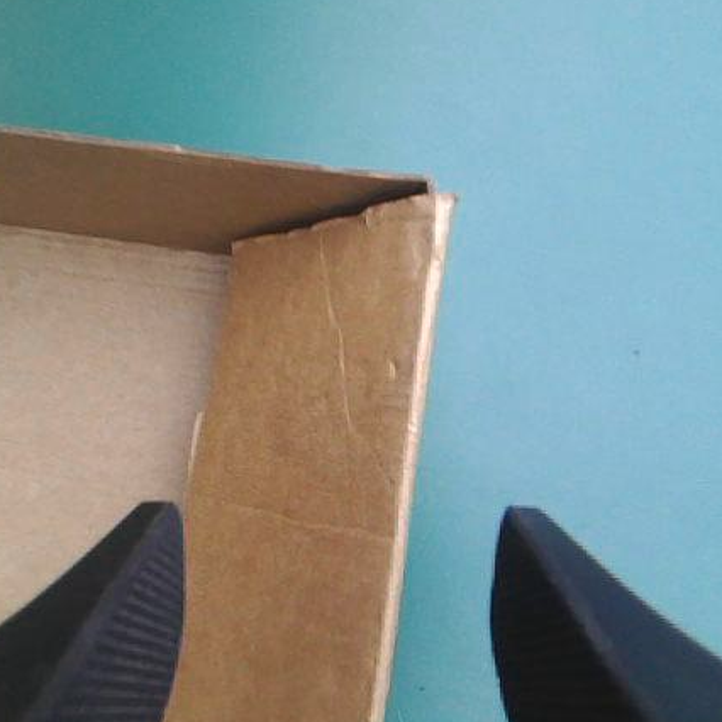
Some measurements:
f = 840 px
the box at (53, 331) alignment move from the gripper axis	0.102 meters to the left, 0.030 meters down
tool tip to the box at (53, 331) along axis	0.183 meters
